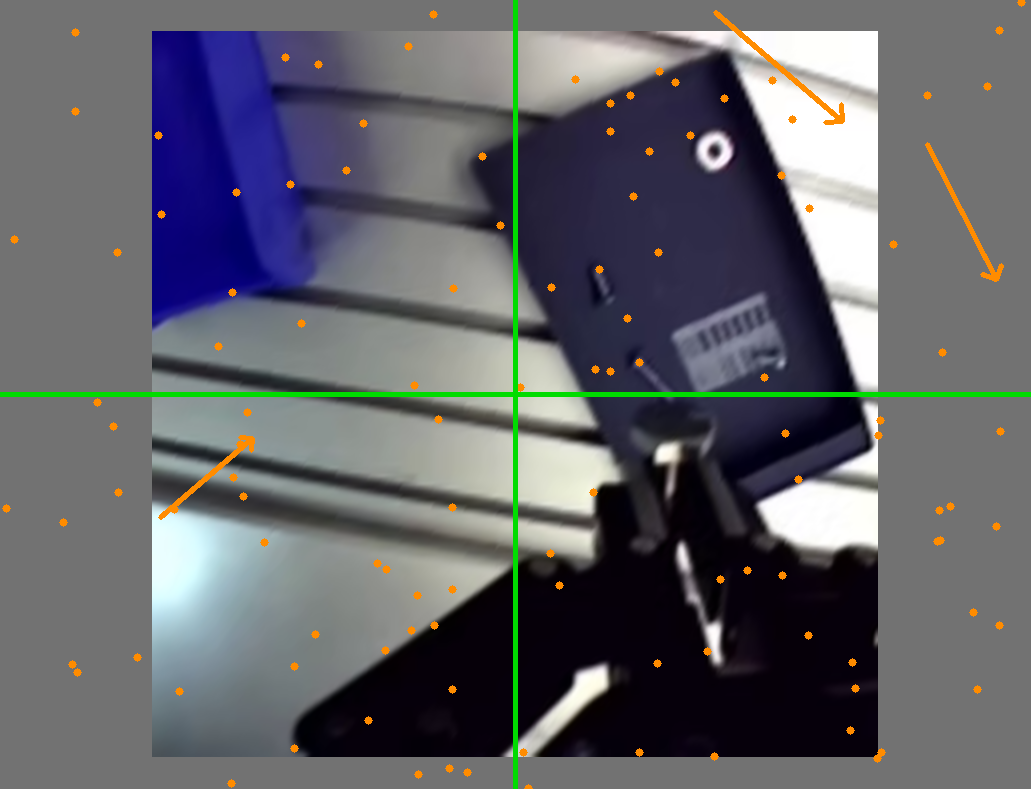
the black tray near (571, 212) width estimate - 13 cm
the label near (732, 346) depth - 37 cm
